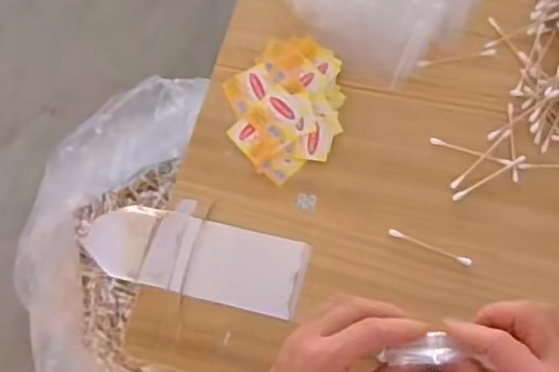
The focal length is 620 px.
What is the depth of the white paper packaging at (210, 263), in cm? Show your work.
Edges: (87, 231), (302, 284)
Real span ≈ 18.2 cm
Span in pixels = √((302 − 87)² + (284 − 231)²) = 221 px
Distance from the camera = focal length × real span ÷ span in pixels = 620 × 18.2 ÷ 221 = 51.1 cm
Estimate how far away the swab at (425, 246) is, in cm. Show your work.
Edges: (387, 231), (472, 264)
Real span ≈ 7.2 cm
Span in pixels = √((472 − 387)² + (264 − 231)²) = 91 px
Distance from the camera = focal length × real span ÷ span in pixels = 620 × 7.2 ÷ 91 = 49.1 cm
